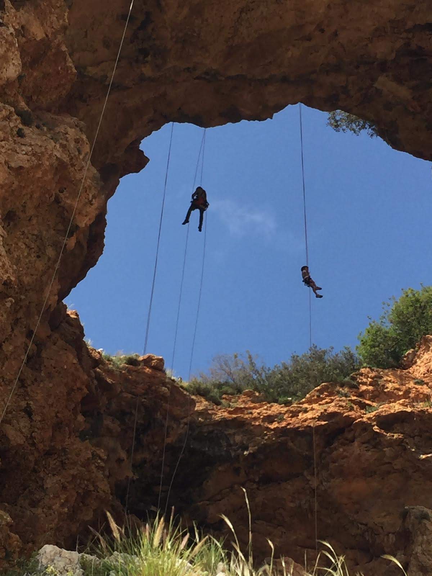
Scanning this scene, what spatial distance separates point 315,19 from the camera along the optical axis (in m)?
12.0

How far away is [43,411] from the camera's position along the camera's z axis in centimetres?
928

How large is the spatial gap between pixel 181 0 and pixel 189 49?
1048mm

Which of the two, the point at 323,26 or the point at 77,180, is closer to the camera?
the point at 77,180

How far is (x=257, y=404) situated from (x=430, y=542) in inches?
221

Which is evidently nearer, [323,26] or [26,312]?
[26,312]

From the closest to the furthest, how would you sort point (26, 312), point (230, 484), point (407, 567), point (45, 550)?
point (45, 550) → point (26, 312) → point (407, 567) → point (230, 484)

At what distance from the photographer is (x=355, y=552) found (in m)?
12.0

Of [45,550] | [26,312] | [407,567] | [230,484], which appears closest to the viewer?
[45,550]

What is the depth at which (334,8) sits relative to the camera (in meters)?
11.9

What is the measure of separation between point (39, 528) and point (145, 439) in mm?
4528

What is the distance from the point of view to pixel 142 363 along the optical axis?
582 inches

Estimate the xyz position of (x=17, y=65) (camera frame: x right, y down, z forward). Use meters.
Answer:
(-2.77, -3.10, 7.79)

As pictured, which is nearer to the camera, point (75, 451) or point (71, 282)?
point (75, 451)

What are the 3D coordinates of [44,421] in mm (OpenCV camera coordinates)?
(-2839, 2206, 9266)

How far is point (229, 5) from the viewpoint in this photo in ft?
38.5

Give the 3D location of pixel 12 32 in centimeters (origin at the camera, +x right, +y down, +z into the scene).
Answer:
(-282, -354, 775)

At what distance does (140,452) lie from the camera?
42.3 feet

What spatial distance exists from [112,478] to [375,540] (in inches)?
223

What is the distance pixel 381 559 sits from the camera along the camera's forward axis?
11.5 m

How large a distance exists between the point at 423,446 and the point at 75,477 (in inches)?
292

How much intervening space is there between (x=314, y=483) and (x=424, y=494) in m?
2.34

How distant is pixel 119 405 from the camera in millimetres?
12945
